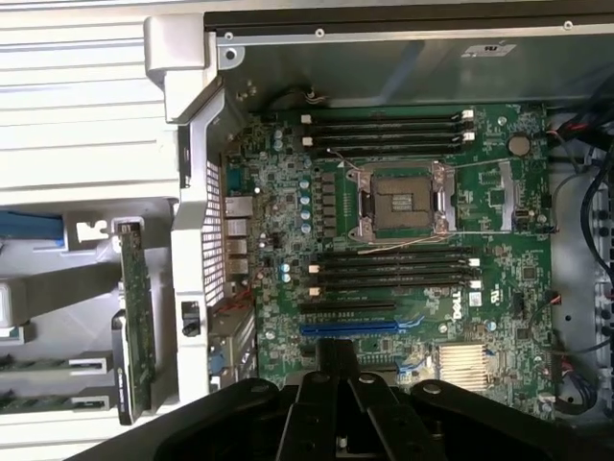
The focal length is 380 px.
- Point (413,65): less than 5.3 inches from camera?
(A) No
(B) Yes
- (A) No
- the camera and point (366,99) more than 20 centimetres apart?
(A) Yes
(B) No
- (A) Yes
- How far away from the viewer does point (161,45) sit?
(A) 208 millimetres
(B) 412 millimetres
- (A) 208 millimetres
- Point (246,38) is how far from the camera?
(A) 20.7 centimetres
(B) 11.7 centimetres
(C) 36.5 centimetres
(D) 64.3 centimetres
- (A) 20.7 centimetres
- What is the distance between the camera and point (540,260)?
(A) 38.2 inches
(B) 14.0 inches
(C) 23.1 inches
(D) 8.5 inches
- (B) 14.0 inches
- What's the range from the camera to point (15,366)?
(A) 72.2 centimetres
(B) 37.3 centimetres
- (B) 37.3 centimetres
